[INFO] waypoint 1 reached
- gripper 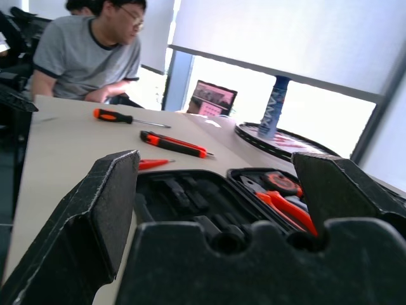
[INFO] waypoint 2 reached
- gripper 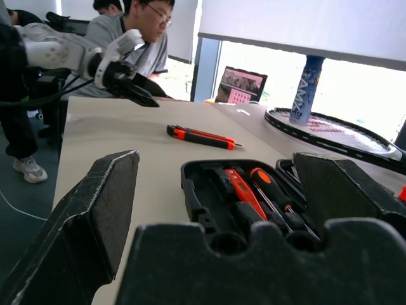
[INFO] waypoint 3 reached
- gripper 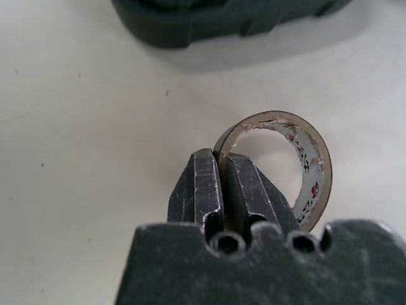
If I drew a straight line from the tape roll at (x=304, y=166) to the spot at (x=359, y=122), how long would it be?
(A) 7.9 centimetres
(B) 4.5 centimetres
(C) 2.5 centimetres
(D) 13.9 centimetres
B
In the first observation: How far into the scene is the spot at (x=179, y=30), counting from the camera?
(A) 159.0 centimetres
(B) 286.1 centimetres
A
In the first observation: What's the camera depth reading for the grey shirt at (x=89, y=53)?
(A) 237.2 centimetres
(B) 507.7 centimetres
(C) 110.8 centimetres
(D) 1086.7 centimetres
C
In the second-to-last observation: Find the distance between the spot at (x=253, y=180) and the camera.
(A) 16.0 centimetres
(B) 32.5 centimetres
B
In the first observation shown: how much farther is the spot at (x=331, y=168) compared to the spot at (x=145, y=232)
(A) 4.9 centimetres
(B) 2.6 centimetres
B
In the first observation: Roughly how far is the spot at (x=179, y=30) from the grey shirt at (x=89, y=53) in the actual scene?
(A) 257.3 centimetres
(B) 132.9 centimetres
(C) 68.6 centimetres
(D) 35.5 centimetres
C
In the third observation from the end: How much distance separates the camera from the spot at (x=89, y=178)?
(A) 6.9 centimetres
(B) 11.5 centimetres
A
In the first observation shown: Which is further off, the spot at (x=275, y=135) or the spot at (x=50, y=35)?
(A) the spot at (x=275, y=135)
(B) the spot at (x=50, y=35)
B
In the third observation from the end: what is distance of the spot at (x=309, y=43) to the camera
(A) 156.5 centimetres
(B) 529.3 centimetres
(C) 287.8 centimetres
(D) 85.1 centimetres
D
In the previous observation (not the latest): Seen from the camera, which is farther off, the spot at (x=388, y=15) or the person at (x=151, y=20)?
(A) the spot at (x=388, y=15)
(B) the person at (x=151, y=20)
B
